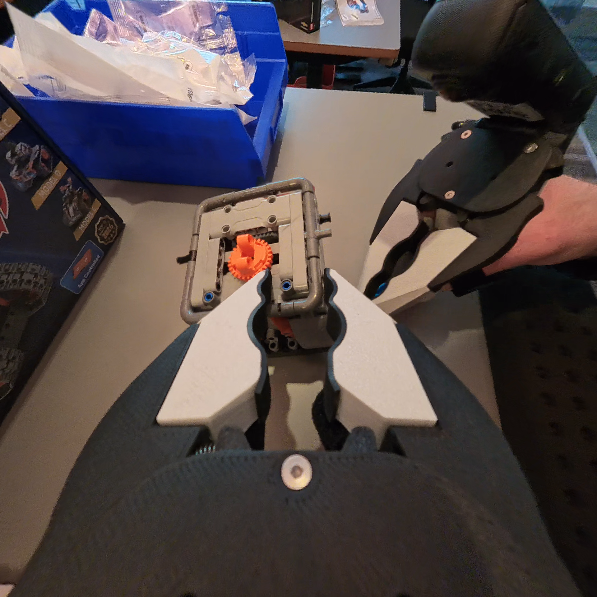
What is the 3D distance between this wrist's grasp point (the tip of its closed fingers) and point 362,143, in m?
0.30

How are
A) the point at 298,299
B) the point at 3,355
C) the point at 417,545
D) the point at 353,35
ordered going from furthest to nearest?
the point at 353,35
the point at 3,355
the point at 298,299
the point at 417,545

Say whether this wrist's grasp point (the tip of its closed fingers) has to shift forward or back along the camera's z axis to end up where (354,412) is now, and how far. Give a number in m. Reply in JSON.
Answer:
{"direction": "back", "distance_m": 0.085}

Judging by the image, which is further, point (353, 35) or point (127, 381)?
point (353, 35)

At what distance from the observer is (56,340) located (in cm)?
24.4

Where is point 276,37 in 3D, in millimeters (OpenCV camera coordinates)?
(-28, -340, 327)

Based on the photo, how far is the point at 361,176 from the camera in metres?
0.33

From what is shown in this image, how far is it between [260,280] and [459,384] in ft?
0.29

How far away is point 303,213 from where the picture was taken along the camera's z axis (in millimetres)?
160

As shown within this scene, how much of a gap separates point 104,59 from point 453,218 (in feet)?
1.07

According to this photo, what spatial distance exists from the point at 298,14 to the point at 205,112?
57.08 inches

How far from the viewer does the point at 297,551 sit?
0.131 ft

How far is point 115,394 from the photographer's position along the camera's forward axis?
0.22m

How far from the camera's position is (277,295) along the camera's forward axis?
0.14 meters

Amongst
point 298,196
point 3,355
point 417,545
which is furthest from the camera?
point 3,355

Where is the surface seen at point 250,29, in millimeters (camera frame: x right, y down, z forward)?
(-62, -349, 324)

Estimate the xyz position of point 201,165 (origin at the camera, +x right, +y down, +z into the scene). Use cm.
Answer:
(-11.2, -15.3, 28.9)

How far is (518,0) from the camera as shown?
0.277ft

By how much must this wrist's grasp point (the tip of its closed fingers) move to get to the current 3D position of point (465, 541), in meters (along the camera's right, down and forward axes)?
(0.027, 0.055, -0.111)

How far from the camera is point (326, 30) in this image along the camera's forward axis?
116.6cm

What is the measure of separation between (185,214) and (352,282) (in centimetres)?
21.9

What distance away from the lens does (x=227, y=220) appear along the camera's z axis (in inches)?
6.70

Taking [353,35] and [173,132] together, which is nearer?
[173,132]

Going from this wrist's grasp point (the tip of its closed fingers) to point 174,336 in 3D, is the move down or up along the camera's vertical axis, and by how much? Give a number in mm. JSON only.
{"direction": "down", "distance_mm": 53}

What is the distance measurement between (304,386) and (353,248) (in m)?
0.16

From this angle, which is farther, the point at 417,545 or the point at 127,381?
the point at 127,381

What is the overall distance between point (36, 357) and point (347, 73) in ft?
8.78
